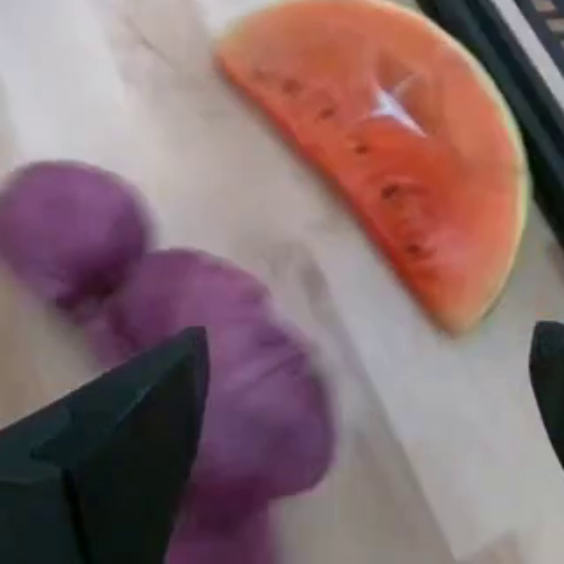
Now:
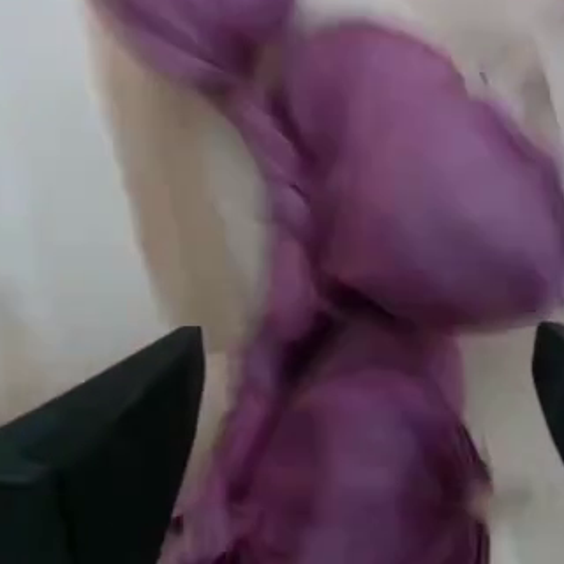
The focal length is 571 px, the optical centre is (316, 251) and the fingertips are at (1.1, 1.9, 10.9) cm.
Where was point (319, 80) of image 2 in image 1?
[151, 297]
